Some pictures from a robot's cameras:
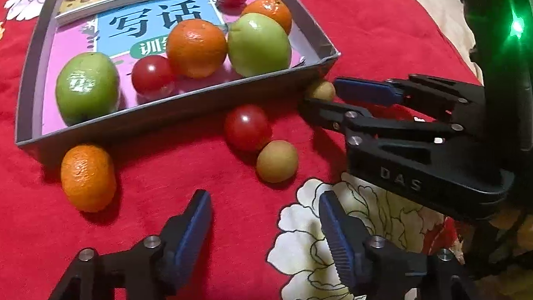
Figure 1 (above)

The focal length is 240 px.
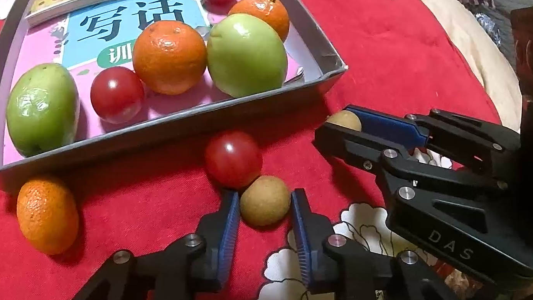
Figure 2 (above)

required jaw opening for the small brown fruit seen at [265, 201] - 1 inch
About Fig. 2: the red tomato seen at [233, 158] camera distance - 4 inches
